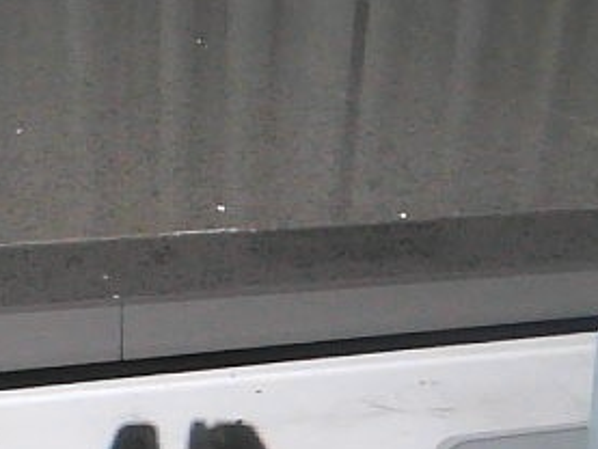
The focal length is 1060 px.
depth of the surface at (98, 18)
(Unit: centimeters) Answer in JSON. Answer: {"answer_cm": 107.4}
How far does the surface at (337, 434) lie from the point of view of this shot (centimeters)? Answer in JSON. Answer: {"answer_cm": 60.0}
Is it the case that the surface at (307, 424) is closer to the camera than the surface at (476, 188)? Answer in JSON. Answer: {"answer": true}
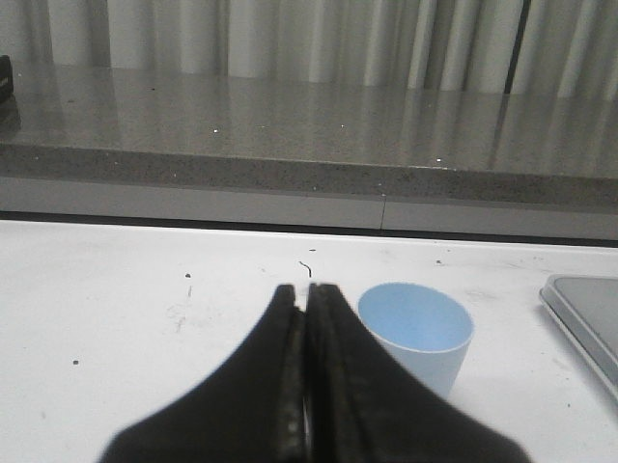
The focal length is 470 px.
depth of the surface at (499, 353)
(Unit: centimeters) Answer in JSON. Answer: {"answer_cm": 40.8}
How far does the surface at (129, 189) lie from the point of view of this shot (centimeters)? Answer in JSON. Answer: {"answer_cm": 57.7}
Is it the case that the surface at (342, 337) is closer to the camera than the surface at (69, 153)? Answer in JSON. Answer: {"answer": true}
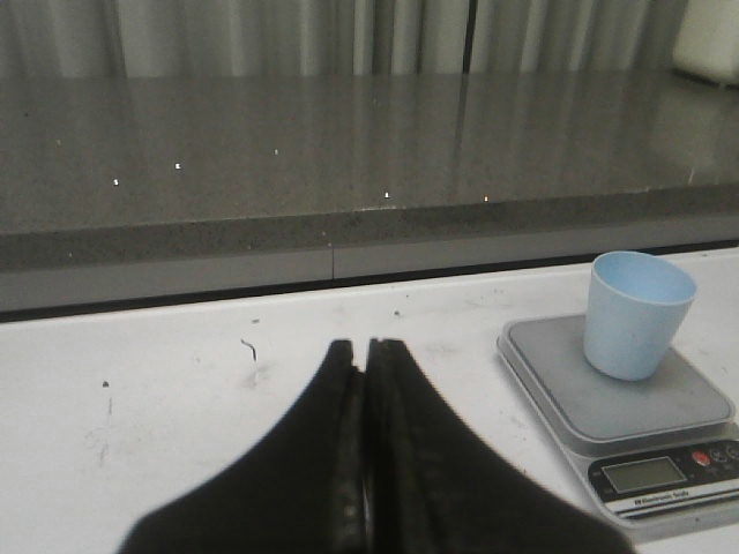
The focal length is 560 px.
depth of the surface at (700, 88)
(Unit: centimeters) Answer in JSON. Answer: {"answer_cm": 112.1}
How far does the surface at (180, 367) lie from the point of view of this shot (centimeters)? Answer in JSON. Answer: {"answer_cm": 51.4}
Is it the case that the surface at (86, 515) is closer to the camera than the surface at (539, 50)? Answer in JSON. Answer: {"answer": true}
